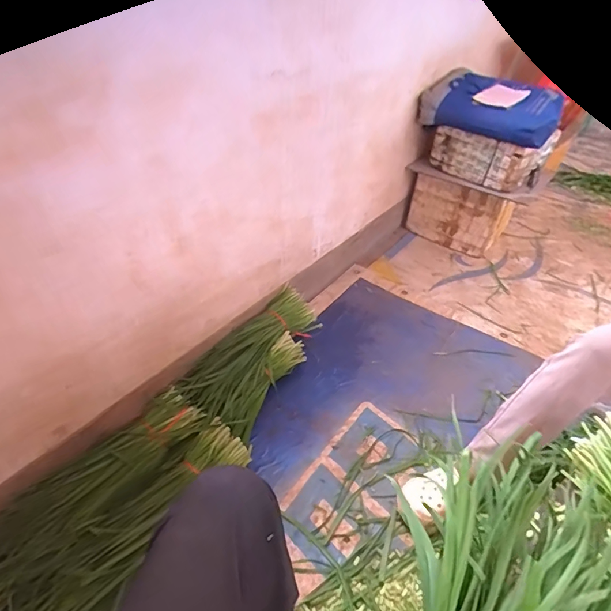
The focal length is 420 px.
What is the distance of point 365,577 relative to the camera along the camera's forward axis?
0.804 m

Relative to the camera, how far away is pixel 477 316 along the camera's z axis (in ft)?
4.732

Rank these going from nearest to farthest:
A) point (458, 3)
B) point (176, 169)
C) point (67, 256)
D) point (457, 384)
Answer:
1. point (67, 256)
2. point (176, 169)
3. point (457, 384)
4. point (458, 3)

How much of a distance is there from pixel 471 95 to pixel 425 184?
0.362 m

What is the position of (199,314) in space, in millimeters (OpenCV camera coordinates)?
(-254, 21, 1005)

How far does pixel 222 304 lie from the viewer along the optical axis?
3.456ft

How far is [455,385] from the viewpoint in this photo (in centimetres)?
119.3

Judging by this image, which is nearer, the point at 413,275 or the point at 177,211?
the point at 177,211

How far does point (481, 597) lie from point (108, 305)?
2.306 ft

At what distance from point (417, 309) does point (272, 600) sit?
116.3 centimetres

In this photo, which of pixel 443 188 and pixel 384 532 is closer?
pixel 384 532

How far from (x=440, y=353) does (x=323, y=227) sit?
536mm

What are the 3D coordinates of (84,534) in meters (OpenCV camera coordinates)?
(-0.420, 0.436, 0.801)

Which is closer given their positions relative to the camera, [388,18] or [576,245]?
[388,18]

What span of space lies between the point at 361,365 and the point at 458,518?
2.690 ft

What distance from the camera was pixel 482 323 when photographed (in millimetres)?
1414

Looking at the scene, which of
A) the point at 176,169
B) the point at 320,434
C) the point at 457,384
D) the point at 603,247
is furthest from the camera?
the point at 603,247

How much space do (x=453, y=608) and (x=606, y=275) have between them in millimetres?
1663

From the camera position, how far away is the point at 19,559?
760 millimetres

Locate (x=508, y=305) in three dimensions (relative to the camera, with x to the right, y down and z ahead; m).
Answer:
(0.722, 0.001, 1.497)

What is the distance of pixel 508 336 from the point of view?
4.443 ft

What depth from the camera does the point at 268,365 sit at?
111.3 centimetres

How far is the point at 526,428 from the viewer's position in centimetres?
81.1
